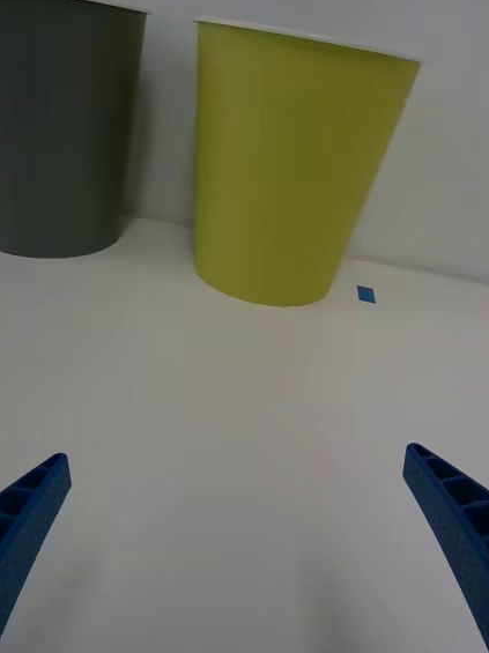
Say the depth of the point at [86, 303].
Approx. 406 millimeters
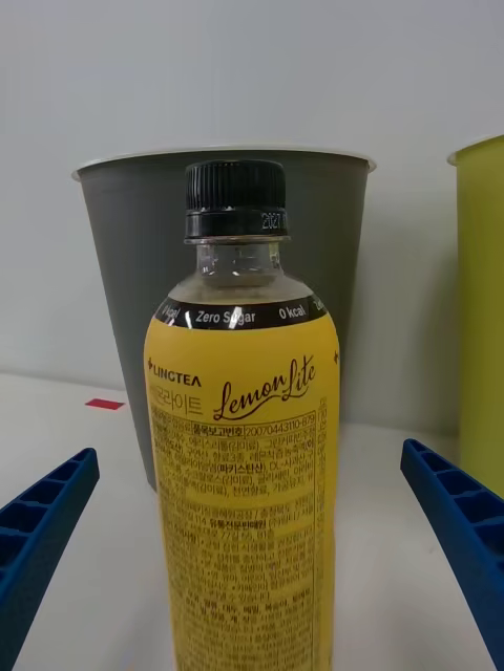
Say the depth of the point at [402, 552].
Approx. 245 millimeters
